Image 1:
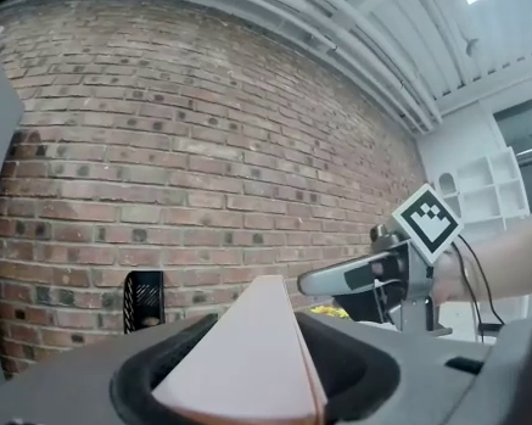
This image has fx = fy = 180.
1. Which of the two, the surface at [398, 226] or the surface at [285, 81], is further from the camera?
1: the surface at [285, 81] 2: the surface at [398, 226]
1
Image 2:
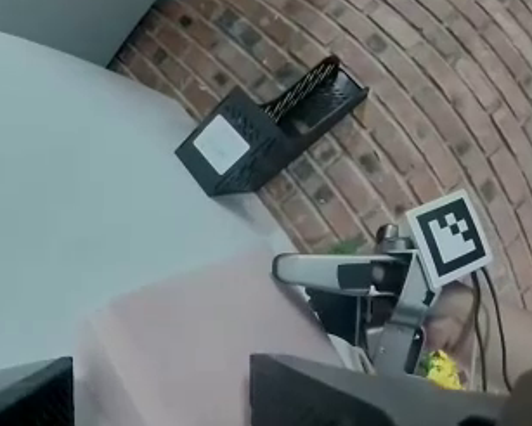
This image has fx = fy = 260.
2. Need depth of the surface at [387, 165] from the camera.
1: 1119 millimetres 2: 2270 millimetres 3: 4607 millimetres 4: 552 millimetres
4
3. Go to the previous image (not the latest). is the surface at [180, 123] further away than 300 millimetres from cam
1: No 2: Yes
2
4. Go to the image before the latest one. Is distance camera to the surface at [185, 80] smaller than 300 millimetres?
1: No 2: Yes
1
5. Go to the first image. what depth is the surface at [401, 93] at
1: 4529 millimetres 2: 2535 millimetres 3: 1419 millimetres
3
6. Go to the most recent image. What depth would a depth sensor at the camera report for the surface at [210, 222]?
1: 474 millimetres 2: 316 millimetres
2
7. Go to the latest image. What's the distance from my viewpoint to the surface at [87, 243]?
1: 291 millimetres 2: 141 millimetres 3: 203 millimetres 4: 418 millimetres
2
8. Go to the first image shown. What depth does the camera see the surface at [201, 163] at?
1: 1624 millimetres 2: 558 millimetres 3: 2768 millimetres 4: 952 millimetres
2
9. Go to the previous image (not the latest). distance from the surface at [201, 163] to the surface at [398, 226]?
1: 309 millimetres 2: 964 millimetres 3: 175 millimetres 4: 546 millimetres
4
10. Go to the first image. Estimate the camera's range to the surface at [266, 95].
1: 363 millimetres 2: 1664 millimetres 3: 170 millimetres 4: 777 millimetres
4
